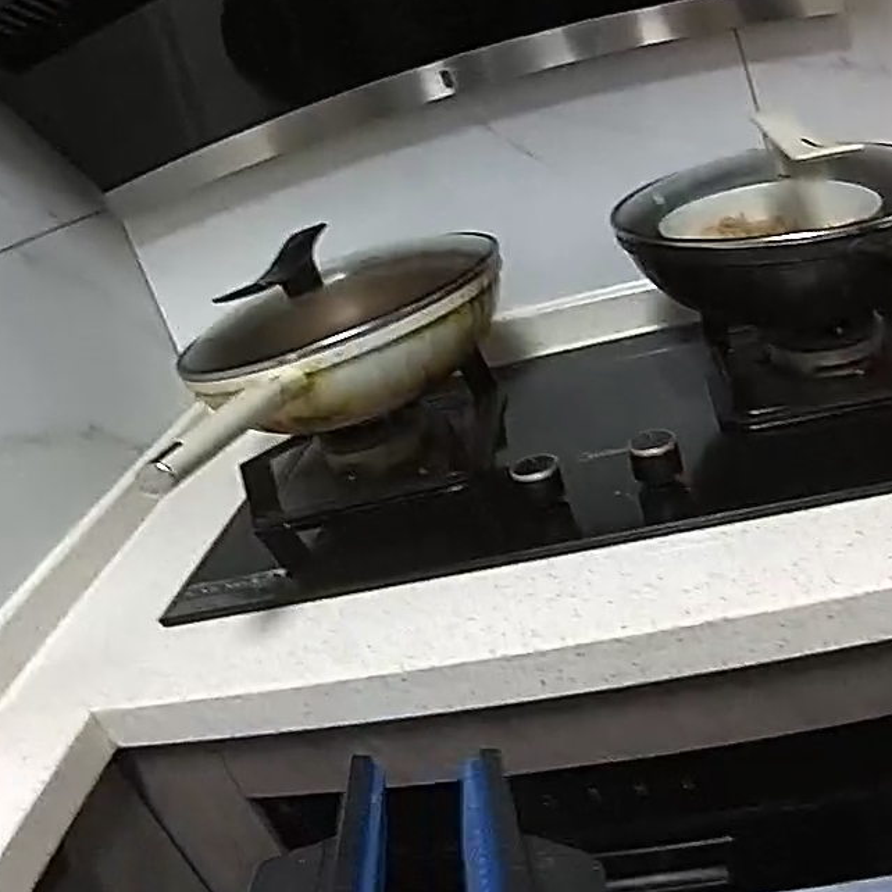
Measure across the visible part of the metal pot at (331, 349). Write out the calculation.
Real size ≈ 29.4 cm
Edge pixels: (182, 379), (499, 267)
Size in pixels = √((499 - 182)² + (379 - 267)²) = 336 px
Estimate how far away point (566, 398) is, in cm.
84.6
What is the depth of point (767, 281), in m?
0.59
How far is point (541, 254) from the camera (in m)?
0.96
